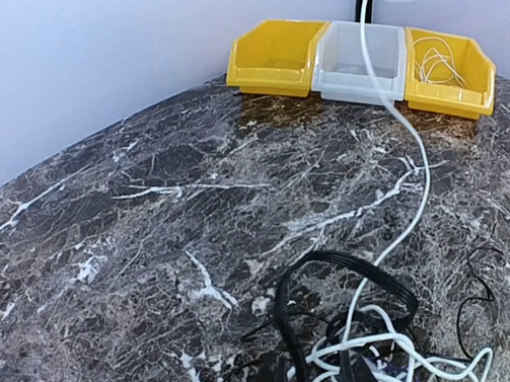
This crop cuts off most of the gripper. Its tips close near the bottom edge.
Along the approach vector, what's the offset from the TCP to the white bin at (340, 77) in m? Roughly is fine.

0.39 metres

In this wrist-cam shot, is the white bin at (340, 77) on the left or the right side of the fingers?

Right

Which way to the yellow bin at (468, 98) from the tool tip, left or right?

Right

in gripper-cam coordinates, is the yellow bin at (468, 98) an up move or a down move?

Up

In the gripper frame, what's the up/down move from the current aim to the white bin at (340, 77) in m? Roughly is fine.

Up: 0.04 metres

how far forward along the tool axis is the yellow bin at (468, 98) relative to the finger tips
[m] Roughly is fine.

0.35 metres

